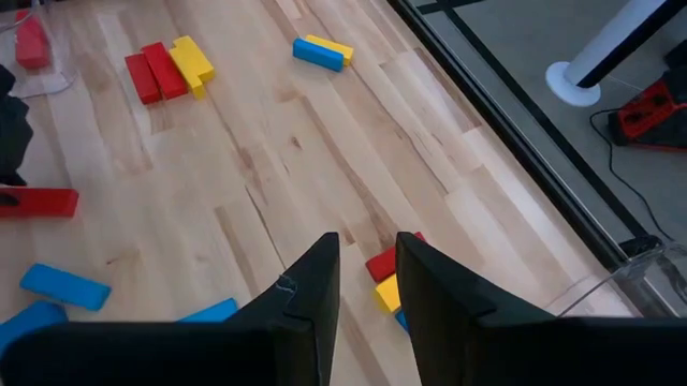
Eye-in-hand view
distance from camera to the point at (563, 246)? Tell me briefly. -> Somewhere near 450 mm.
Give the 3D distance separating the point at (637, 83) and the point at (544, 46). Tell me briefly. -> Somewhere around 551 mm.
What is the depth value of the point at (139, 177)? Tell me briefly. -> It's about 413 mm away.
What's the distance from my viewpoint to the point at (266, 57)? Tell me briefly. -> 522 mm from the camera.
What's the camera's distance to the point at (430, 99)? Tell me briefly. -> I'd say 530 mm.
Would the point at (322, 328) be farther from the viewpoint than the point at (637, 83)? (yes/no) -> No
How far does the point at (544, 46) lie from the point of view of this shot? Tell me briefly. -> Estimated at 1957 mm.
Find the real distance, not the image one, between the point at (266, 57) and the point at (563, 246). Tell me briefly. -> The distance is about 489 mm.
